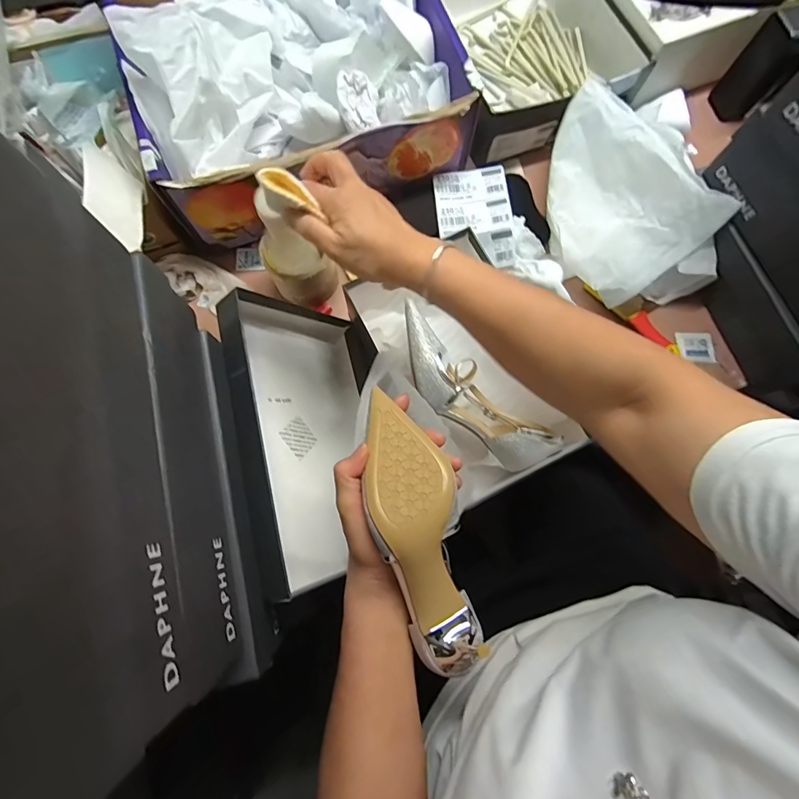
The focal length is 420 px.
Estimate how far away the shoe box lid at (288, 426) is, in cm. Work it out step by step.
Endpoints: (247, 290), (290, 600)
Actual span ≈ 35.5 cm
Span in pixels = sqrt((290 - 247)^2 + (600 - 290)^2) = 313 px
Distance = focal length * actual span / span in pixels = 420 * 35.5 / 313 = 47.6 cm
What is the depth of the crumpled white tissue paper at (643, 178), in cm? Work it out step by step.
Endpoints: (550, 161), (716, 268)
Actual span ≈ 26.5 cm
Span in pixels = sqrt((716 - 550)^2 + (268 - 161)^2) = 197 px
Distance = focal length * actual span / span in pixels = 420 * 26.5 / 197 = 56.5 cm
